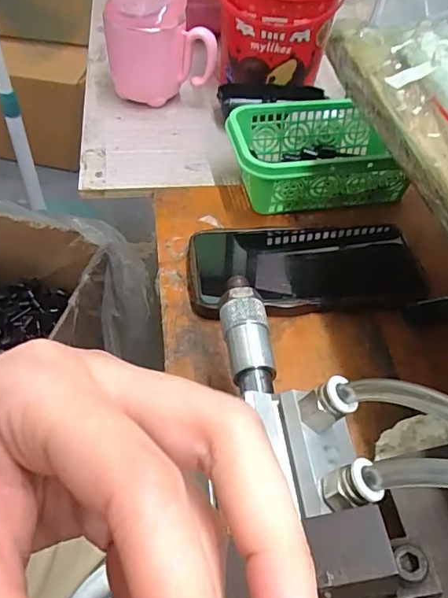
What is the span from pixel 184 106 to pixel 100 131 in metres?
0.096

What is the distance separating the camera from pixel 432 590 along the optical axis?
181mm

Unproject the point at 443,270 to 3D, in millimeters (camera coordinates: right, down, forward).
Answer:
(173, -23, 391)

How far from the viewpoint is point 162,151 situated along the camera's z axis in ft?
1.538

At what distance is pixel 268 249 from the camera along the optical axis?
0.431 m

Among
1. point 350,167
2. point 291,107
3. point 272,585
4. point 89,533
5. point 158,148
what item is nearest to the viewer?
point 272,585

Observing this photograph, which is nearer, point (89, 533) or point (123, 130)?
point (89, 533)

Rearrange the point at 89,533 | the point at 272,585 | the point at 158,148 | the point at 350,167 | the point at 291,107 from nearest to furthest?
the point at 272,585
the point at 89,533
the point at 350,167
the point at 291,107
the point at 158,148

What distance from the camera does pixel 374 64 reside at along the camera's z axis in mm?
294

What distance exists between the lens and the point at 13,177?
165.8 centimetres

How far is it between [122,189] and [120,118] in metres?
0.115

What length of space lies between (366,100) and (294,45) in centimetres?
23.5

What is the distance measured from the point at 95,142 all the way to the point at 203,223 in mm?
156

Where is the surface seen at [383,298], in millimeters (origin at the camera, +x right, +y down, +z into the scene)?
(111, -1, 344)

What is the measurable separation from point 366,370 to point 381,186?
169 mm

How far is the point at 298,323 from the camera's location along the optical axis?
33.9 cm

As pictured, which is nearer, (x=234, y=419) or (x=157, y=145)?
(x=234, y=419)

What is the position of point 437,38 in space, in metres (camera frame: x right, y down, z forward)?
(0.126, -0.154, 0.290)

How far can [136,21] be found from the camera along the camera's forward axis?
0.455 meters

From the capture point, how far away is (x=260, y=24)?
46.6cm

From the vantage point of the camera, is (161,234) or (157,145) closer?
(161,234)

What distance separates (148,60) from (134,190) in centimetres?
15.5

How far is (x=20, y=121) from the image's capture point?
110.7 centimetres
